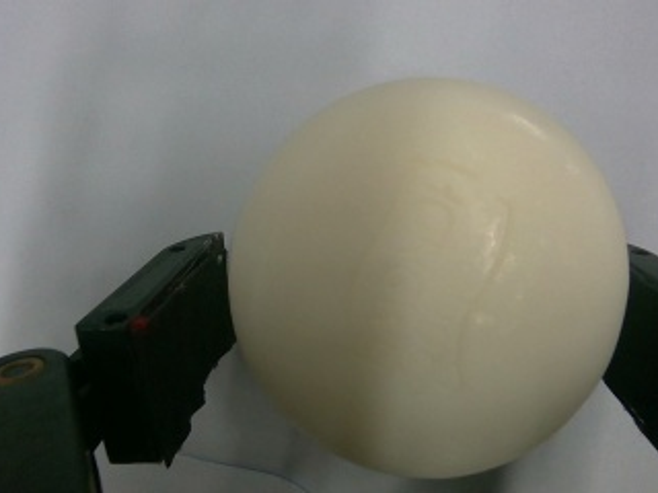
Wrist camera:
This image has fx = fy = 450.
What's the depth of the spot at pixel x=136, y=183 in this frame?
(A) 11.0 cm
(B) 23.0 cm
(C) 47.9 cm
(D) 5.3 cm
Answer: (A)
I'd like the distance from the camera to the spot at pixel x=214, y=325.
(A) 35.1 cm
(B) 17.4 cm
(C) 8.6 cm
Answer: (C)
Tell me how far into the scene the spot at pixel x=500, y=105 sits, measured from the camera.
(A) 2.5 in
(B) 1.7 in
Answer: (A)
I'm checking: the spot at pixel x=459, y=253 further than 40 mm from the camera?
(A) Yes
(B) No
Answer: (A)
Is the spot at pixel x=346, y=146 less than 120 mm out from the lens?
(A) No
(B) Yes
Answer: (B)
